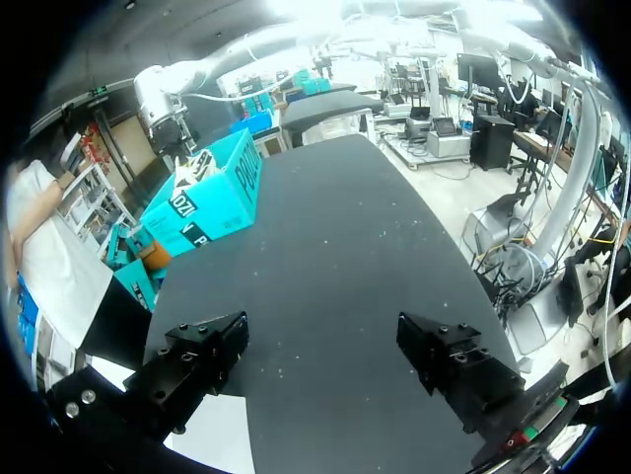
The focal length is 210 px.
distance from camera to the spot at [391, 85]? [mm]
Its depth is about 2846 millimetres.
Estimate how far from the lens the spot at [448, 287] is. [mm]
Maybe 272 millimetres.
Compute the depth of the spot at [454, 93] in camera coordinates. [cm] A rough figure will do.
Estimated at 151 centimetres.
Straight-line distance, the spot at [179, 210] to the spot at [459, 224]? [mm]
It comes to 1531 millimetres.
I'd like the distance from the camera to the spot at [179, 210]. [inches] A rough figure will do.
I'd estimate 15 inches.
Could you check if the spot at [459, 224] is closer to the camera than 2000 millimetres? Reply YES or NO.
YES
